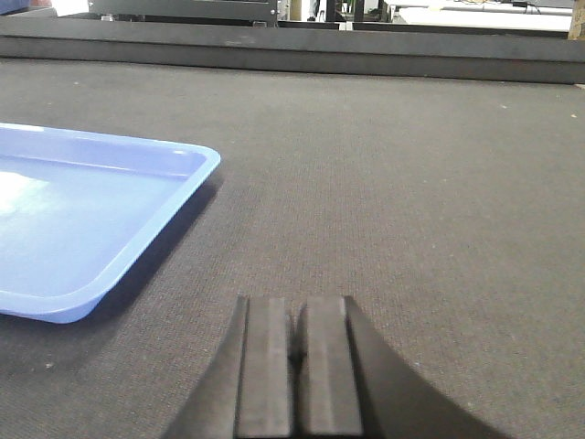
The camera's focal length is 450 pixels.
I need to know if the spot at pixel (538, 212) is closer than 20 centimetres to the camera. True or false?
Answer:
false
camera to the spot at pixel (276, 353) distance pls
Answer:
about 8.8 centimetres
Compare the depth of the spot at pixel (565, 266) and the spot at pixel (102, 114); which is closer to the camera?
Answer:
the spot at pixel (565, 266)
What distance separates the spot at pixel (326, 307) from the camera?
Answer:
about 10.5 centimetres
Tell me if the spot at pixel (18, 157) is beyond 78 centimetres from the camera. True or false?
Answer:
false
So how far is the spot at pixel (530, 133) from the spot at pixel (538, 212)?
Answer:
about 23.2 centimetres
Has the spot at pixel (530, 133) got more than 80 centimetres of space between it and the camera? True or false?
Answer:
false
